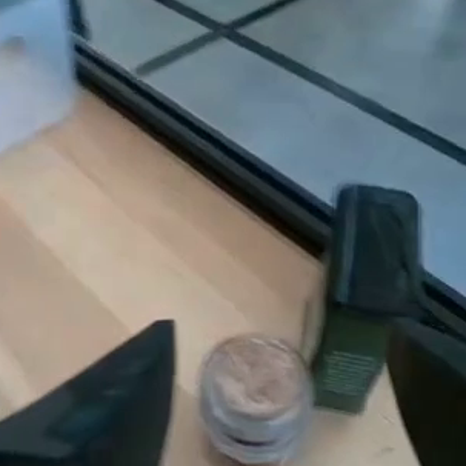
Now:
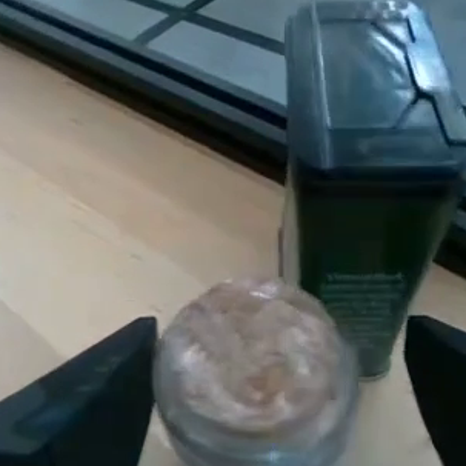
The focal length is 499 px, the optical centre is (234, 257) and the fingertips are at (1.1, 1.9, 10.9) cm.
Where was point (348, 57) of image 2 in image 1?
[369, 232]
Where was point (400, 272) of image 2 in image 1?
[374, 357]
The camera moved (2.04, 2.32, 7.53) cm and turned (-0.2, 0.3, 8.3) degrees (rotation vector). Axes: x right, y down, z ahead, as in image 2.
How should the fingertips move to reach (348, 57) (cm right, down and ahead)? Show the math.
Same point in image 1: (369, 232)
Lens distortion: small
Without the rotation = (369, 232) rotated by (0.2, -0.3, -8.3) degrees = (361, 211)
Shift in y = 211 - 57 = 154 px
Pixels from centre = 211 - 257 = -46 px
Depth = (focal length * move down - pixels from centre * move ahead) / shift = (499 * 2.32 - (-46) * 7.53) / 154 = (1157.68 - (-346.38)) / 154 = 1504.06 / 154 = 9.8 cm
Right of the camera = (x - centre x) * depth / focal length = (348 - 234) * 9.8 / 499 = 2.2 cm
Down from the camera = (y - centre y) * depth / focal length = (57 - 257) * 9.8 / 499 = -3.9 cm
Offset = (right, down, depth) - fingertips = (2.2, -3.9, 9.8) - (1.1, 1.9, 10.9) = (1.1, -5.8, -1.1) cm
Between the fingers? no
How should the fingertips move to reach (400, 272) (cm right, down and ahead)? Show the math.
Same point in image 1: (374, 357)
Lens distortion: small
Without the rotation = (374, 357) rotated by (0.2, -0.3, -8.3) degrees = (384, 334)
Shift in y = 334 - 272 = 62 px
Pixels from centre = 334 - 257 = 77 px
Depth = (focal length * move down - pixels from centre * move ahead) / shift = (499 * 2.32 - 77 * 7.53) / 62 = (1157.68 - 579.81) / 62 = 577.87 / 62 = 9.3 cm
Right of the camera = (x - centre x) * depth / focal length = (400 - 234) * 9.3 / 499 = 3.1 cm
Down from the camera = (y - centre y) * depth / focal length = (272 - 257) * 9.3 / 499 = 0.3 cm
Offset = (right, down, depth) - fingertips = (3.1, 0.3, 9.3) - (1.1, 1.9, 10.9) = (2.0, -1.6, -1.6) cm
Between the fingers? no
